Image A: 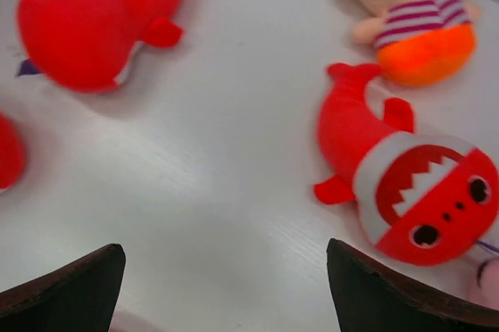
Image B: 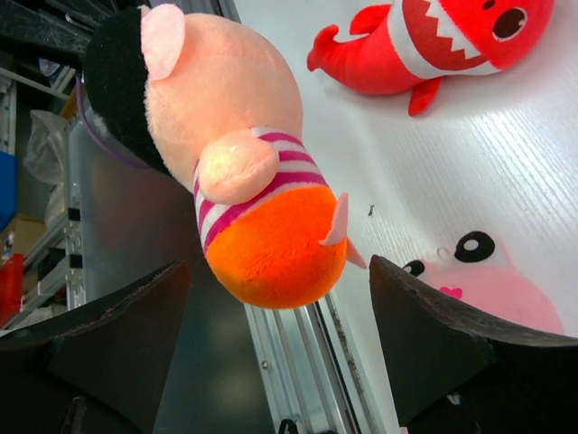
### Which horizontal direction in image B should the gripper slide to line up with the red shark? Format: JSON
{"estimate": "right"}

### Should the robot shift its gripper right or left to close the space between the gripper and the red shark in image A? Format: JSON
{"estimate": "right"}

